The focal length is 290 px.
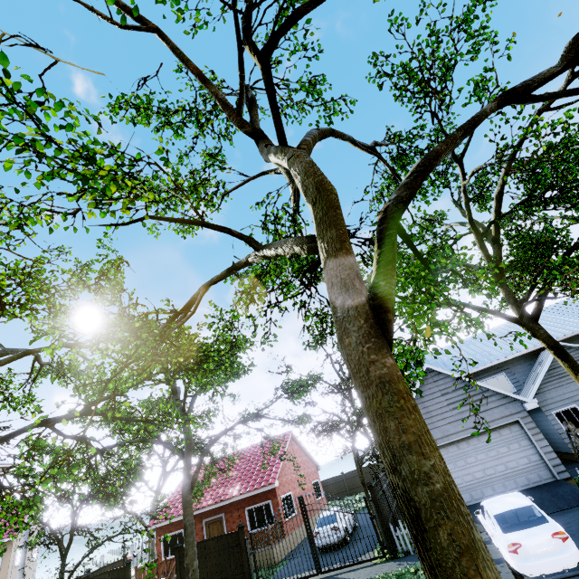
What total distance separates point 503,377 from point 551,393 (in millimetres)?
3650

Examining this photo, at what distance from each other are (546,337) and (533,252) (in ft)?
14.0

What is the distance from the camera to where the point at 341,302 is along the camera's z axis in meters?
2.93

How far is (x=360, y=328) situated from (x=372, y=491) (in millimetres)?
13576

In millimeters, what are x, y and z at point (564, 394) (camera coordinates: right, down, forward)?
(16153, 6200, 17031)

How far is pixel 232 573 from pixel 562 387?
20646 millimetres

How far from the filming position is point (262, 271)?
7.62 meters

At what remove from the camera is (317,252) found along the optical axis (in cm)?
376

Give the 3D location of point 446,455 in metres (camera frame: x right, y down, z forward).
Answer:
(7.61, 8.05, 14.03)

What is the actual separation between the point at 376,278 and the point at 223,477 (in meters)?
25.4

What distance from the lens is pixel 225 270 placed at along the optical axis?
261 inches

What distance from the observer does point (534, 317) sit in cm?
1102

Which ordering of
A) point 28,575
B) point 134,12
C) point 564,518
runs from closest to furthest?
point 134,12, point 564,518, point 28,575

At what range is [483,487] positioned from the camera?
13078 mm

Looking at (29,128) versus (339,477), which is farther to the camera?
(339,477)

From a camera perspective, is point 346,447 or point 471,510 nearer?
point 471,510

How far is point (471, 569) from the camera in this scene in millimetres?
1868

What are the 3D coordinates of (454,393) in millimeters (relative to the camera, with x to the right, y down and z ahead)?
(8479, 5320, 14867)

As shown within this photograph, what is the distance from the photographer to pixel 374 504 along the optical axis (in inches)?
496

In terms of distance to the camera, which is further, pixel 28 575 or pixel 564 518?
pixel 28 575

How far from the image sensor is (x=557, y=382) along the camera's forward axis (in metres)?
17.4

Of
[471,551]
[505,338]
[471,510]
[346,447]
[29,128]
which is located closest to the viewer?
[471,551]

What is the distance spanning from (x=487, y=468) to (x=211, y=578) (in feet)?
45.8
